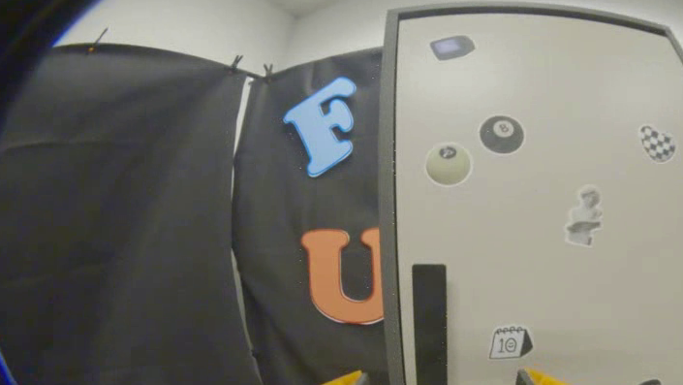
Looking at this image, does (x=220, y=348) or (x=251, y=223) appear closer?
(x=220, y=348)

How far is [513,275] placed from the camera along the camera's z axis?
0.246 m

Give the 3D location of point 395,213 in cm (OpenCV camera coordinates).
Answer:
(5.5, 2.5, 31.1)

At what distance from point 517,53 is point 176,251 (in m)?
0.958

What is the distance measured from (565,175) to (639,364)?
25.2 cm

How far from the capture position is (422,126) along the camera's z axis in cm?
31.6

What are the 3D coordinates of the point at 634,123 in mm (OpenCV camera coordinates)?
(289, -109, 214)

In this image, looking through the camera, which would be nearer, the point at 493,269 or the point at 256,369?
the point at 493,269

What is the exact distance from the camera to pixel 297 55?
130.9 centimetres

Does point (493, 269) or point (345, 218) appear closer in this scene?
point (493, 269)

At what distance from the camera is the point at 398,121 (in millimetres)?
329

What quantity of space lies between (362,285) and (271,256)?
1.056ft

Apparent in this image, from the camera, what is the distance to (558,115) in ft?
0.831

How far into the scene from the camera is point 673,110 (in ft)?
0.616

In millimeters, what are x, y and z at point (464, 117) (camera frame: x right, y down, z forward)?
(119, -93, 297)

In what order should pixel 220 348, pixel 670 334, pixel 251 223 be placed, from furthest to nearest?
pixel 251 223 → pixel 220 348 → pixel 670 334

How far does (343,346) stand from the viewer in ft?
2.569

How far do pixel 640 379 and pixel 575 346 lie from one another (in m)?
0.109

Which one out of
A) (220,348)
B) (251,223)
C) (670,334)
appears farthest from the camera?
(251,223)

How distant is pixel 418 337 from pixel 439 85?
313mm

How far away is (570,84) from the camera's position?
25.4 cm

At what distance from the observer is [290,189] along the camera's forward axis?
997 mm

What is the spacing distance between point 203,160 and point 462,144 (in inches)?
36.13
